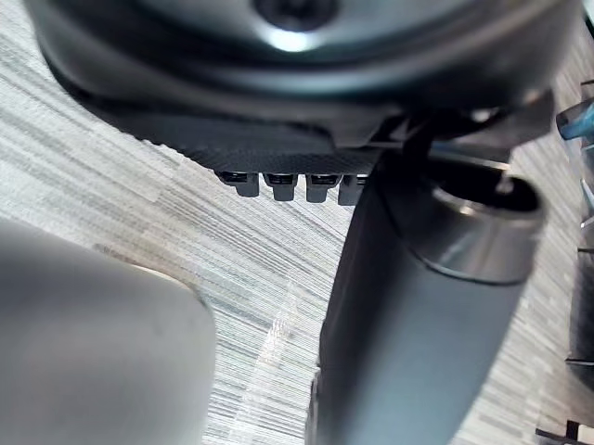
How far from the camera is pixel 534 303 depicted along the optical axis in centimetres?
110.6

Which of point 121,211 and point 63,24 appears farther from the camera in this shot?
point 121,211

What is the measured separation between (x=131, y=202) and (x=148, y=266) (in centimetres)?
12.5

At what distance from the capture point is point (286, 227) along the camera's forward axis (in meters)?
0.660

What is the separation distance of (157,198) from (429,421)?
590 millimetres

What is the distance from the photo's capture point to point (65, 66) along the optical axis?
0.046 metres

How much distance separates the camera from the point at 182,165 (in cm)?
56.8

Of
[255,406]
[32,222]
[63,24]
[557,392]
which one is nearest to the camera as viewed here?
[63,24]

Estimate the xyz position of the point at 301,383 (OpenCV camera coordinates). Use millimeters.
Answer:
(-17, 334, 633)

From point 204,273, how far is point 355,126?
1.864 ft

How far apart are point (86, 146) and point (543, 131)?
0.646 m

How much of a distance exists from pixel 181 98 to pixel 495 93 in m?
0.051

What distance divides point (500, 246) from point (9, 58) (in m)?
0.754

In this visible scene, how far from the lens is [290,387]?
0.622m

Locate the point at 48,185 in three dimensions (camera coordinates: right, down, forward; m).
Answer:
(-0.442, -0.088, 0.466)

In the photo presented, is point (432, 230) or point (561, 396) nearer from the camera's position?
point (432, 230)

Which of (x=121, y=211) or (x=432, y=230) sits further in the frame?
(x=121, y=211)

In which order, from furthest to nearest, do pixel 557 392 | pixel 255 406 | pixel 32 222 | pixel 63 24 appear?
pixel 557 392 → pixel 255 406 → pixel 32 222 → pixel 63 24

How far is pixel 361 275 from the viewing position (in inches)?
2.15

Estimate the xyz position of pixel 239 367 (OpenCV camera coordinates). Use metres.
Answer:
(-0.143, 0.272, 0.578)

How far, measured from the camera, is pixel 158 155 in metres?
0.549

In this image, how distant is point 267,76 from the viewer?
4.3 centimetres

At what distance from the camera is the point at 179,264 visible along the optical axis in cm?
54.5
